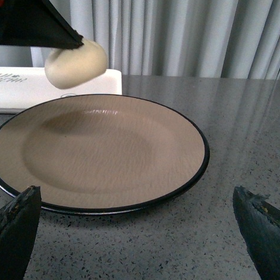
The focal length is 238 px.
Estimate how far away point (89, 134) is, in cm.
30.2
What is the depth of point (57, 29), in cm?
20.9
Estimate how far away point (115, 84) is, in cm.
55.1
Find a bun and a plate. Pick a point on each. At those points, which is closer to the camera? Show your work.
Bun: pixel (77, 64), depth ~ 22.7 cm
Plate: pixel (101, 156), depth ~ 26.7 cm
Compare the depths: 22.7 < 26.7
Answer: bun
